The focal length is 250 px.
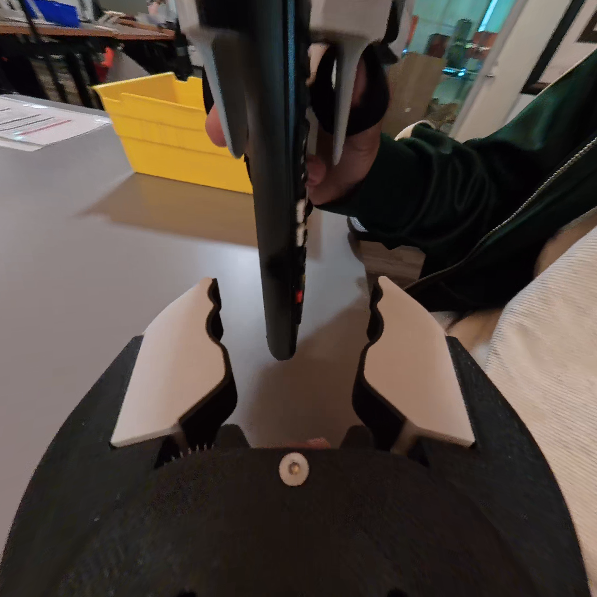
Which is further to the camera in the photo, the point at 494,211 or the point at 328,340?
the point at 494,211

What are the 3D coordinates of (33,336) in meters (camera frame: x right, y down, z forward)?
(-0.197, 0.028, 0.186)

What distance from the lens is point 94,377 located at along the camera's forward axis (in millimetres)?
173

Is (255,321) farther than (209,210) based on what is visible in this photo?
No

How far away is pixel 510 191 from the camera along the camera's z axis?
279 mm

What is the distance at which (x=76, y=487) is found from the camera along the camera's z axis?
0.167 ft

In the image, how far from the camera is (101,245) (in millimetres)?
265

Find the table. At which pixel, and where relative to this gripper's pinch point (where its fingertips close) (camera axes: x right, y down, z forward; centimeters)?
(80, 274), offset (-20.1, -1.2, 8.9)

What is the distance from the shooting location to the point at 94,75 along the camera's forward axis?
2364 mm

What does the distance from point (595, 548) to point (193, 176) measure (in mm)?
513

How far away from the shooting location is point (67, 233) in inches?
10.57

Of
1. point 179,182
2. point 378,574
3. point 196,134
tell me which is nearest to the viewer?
point 378,574

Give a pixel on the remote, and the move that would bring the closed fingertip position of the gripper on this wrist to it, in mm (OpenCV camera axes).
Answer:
(279, 206), offset (-6, -26, -45)

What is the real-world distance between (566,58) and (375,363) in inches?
35.96

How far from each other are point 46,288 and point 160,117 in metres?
0.25

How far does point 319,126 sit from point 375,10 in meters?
0.08

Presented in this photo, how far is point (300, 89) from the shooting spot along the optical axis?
80 mm

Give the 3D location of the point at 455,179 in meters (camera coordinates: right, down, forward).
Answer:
(0.167, -0.126, 0.266)

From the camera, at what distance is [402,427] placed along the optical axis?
2.45 inches
